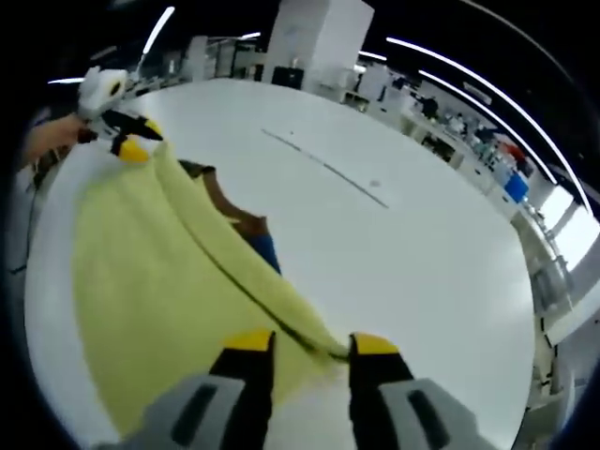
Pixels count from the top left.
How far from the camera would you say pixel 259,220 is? 185 millimetres
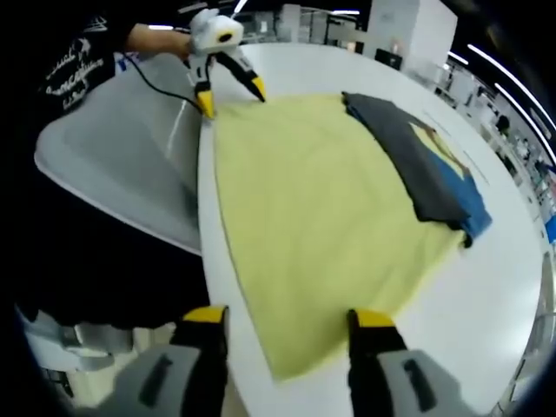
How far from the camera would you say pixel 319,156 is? 192 millimetres
